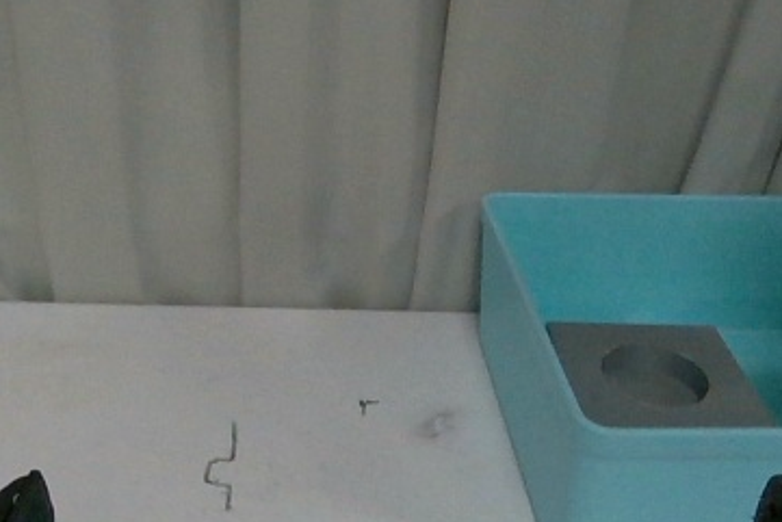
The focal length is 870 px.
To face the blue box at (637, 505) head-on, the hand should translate 13.7 centimeters to the right and 19.8 centimeters down.
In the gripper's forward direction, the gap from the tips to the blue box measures 20.7 centimeters.
